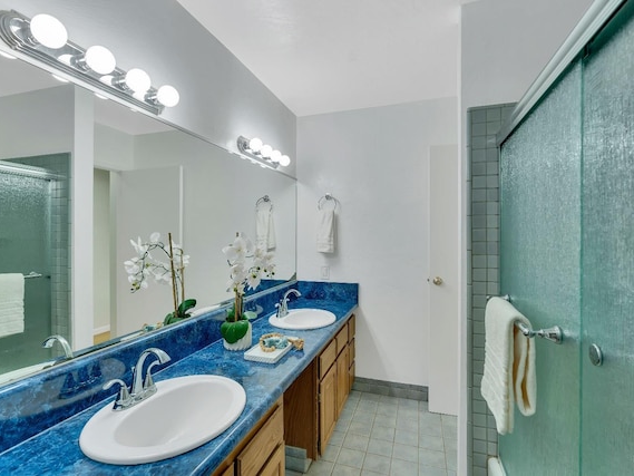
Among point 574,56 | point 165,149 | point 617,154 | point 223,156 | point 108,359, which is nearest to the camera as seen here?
point 617,154

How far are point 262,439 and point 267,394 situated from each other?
6.2 inches

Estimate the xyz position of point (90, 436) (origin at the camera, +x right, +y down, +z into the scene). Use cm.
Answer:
(-61, 54, 80)

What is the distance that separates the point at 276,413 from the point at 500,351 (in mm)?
845

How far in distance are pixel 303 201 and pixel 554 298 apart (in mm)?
2117

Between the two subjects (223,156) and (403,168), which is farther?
(403,168)

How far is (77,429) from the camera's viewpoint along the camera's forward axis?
0.85 m

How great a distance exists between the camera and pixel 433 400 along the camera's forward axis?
2.34 metres

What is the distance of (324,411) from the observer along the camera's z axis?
5.95ft

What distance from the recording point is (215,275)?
168 cm

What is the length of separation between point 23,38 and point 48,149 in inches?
12.3

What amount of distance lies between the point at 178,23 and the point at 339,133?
1.52m

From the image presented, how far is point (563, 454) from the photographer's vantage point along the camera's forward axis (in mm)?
840

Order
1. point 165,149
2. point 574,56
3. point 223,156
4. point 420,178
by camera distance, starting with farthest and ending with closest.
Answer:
1. point 420,178
2. point 223,156
3. point 165,149
4. point 574,56

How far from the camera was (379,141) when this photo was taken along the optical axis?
8.44 feet

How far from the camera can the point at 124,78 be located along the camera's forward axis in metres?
1.16

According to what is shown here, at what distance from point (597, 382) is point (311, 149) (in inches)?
97.4

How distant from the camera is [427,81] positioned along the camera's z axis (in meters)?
2.19

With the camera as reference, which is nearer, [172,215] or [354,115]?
[172,215]

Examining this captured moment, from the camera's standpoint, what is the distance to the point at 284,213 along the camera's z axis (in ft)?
8.63

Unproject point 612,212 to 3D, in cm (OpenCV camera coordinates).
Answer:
(64, -6, 65)

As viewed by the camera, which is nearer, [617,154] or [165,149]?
[617,154]

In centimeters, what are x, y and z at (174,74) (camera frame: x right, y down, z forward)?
(-69, -79, 143)
